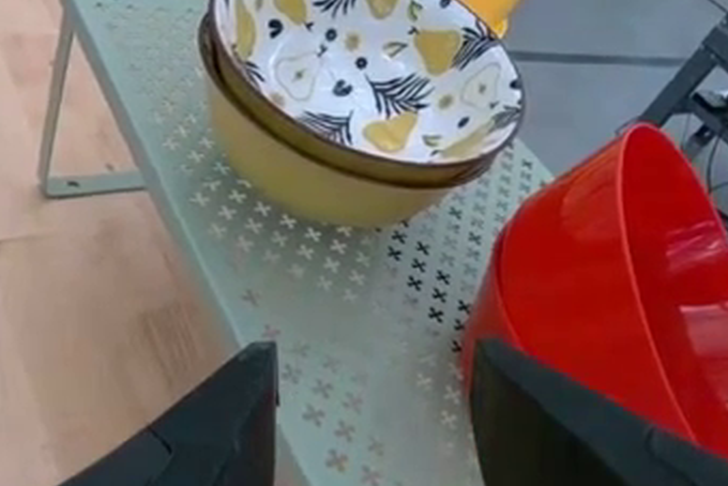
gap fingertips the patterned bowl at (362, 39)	20 cm
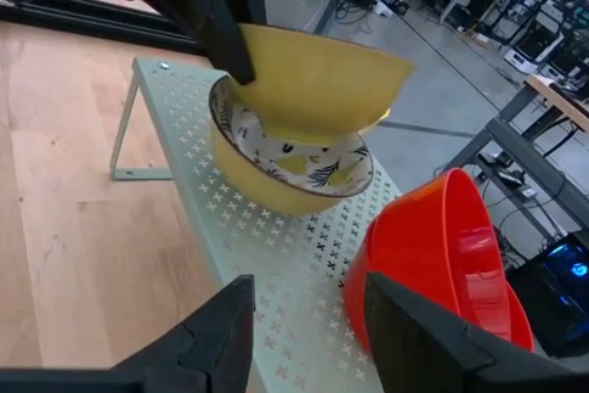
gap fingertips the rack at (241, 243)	14 cm
